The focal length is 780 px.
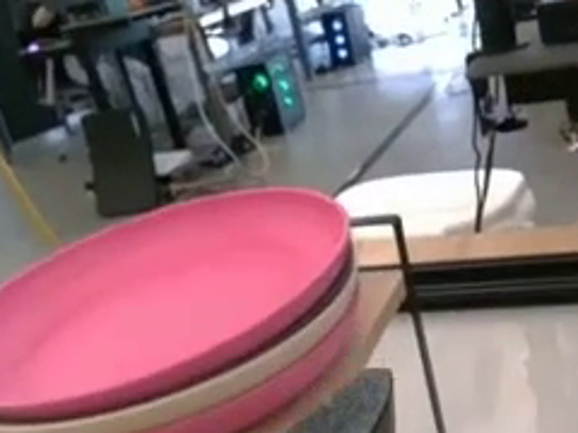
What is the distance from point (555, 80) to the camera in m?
0.93

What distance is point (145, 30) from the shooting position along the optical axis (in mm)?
4233

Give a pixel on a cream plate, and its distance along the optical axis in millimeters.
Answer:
[249, 374], 308 millimeters

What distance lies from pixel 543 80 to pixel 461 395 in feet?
1.69

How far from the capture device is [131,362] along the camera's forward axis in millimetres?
365

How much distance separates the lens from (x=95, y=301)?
1.395 ft

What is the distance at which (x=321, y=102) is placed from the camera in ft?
16.85

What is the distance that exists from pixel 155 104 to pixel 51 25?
2.075 feet

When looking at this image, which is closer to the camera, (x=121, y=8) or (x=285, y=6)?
(x=121, y=8)

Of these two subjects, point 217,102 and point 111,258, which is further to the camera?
point 217,102

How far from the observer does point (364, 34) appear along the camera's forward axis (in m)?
5.05

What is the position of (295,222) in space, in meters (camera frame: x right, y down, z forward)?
(0.004, 0.003, 0.400)

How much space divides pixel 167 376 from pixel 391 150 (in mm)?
3590

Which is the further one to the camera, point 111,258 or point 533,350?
point 533,350

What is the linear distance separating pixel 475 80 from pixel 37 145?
4.98 m

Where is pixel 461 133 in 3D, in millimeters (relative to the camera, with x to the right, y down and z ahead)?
(857, -412, 3824)

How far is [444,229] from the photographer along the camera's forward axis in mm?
1422

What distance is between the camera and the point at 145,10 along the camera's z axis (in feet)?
13.73
